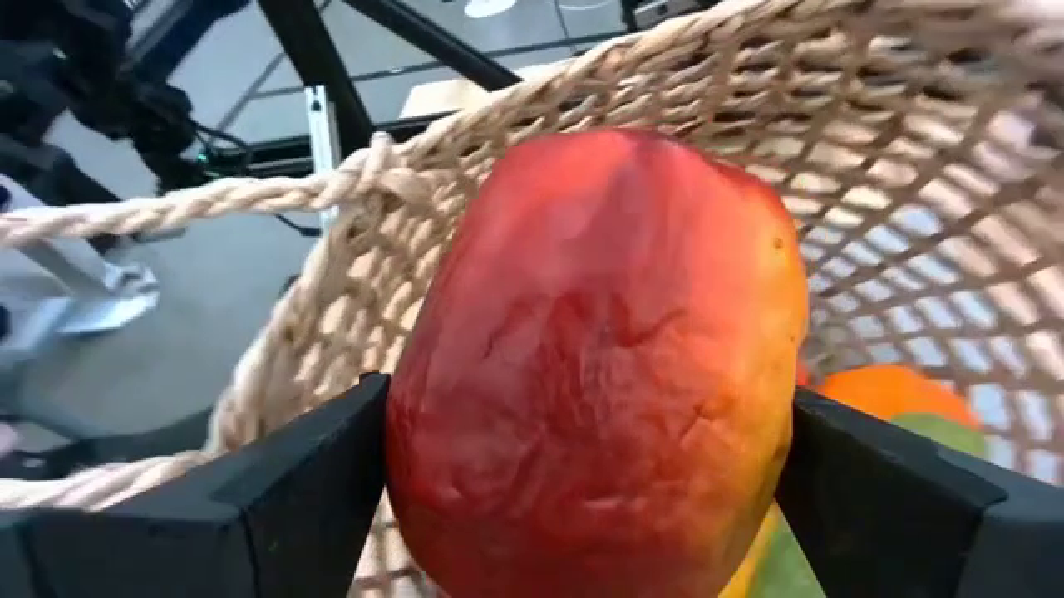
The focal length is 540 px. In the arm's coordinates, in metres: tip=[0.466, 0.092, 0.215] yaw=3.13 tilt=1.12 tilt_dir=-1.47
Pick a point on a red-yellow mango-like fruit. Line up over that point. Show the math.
Red-yellow mango-like fruit: at (607, 356)
Going straight down, the gripper lands at: (580, 394)
Offset right in the image: about 0.008 m
Offset up in the image: about -0.013 m (measured parallel to the ground, though from here the point appears above the landing spot)
Image right, in the arm's axes = (cos(yaw), sin(yaw)) = (cos(3.13), sin(3.13)) = (-1.000, 0.012)
Image up, in the arm's axes = (-sin(yaw), cos(yaw)) = (-0.012, -1.000)
Move = offset right * image right + offset up * image up = 0.008 * (-1.000, 0.012) + (-0.013) * (-0.012, -1.000) = (-0.008, 0.013) m
Goal = tip + move = (0.466, 0.092) + (-0.008, 0.013) = (0.458, 0.105) m
Distance to move = sqrt((-0.008)^2 + 0.013^2) = 0.015 m
Lined up already (within 0.02 m)? 0.015 < 0.02, so yes
